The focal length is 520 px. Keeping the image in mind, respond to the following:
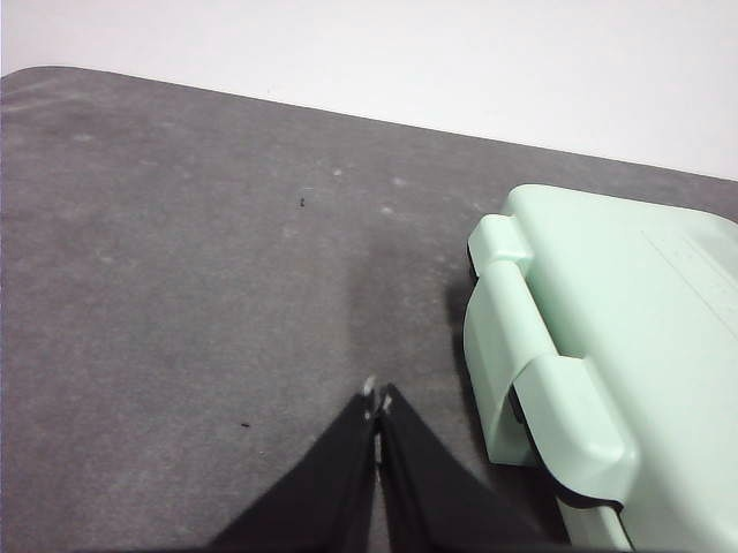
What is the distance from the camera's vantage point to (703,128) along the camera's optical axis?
71.5 cm

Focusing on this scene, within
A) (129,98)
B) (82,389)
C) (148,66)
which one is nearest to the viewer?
(82,389)

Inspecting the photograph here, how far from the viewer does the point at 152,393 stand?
255 millimetres

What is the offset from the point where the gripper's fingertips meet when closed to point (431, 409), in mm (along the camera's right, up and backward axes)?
(28, -41, -156)

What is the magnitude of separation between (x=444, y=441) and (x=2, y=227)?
1.020ft

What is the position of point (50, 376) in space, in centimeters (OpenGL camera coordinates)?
(-15.7, -4.8, -25.2)

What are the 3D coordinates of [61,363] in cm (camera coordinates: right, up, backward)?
(-15.6, -4.3, -25.9)

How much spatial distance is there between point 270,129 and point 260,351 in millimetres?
363

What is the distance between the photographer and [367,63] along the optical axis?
0.65m

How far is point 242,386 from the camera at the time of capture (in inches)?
10.57

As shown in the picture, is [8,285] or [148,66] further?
[148,66]

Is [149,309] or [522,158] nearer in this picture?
[149,309]

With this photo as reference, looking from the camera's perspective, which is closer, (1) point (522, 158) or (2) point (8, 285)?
(2) point (8, 285)

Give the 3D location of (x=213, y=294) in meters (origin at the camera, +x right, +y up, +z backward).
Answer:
(-0.102, -0.011, -0.326)

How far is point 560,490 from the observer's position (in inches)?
7.34

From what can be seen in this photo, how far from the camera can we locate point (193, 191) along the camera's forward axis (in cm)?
43.0

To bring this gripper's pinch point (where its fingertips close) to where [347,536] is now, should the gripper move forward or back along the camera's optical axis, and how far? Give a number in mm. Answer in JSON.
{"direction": "back", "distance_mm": 42}

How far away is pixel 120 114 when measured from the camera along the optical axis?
1.767ft

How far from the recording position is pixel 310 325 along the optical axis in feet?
1.04

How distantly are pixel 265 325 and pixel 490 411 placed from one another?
14.0cm

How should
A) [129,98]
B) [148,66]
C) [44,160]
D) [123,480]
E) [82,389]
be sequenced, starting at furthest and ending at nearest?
1. [148,66]
2. [129,98]
3. [44,160]
4. [82,389]
5. [123,480]

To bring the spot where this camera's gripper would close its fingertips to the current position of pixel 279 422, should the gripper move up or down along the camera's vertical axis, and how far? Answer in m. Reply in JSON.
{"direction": "down", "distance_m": 0.041}

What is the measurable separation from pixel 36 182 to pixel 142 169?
78 mm

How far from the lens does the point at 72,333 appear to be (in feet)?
0.91

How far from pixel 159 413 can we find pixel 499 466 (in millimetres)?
164

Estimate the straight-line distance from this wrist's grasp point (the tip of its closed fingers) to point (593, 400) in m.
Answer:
0.10

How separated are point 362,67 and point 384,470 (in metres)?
0.62
